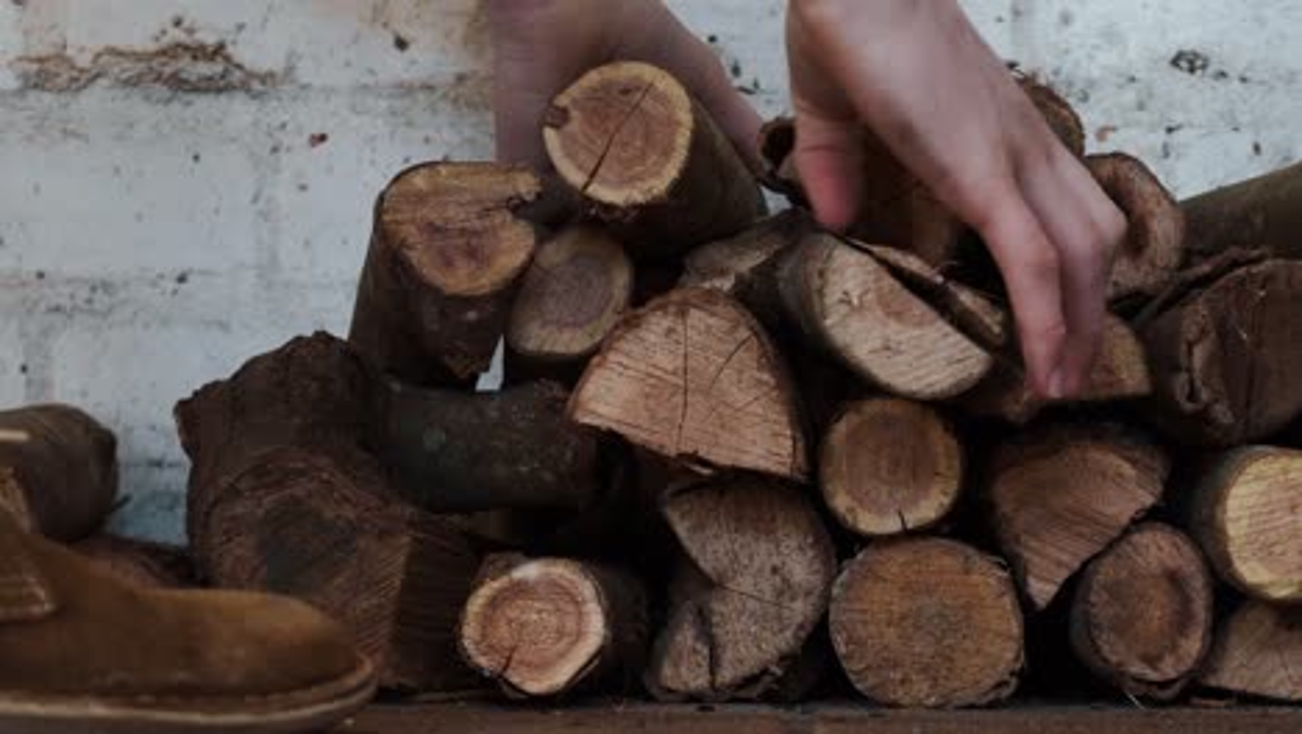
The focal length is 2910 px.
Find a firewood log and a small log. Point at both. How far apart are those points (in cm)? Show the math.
Firewood log: at (738, 590), depth ≈ 122.5 cm
Small log: at (696, 387), depth ≈ 119.0 cm
Difference in the image plane ≈ 8.8 cm
Depth difference = 122.5 - 119.0 = 3.5 cm
Total distance = √(difference in the image plane² + depth difference²) = √(8.8² + 3.5²) = 9.5 cm
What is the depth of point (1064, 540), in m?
1.218
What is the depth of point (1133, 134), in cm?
158.8
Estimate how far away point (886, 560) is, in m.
1.207
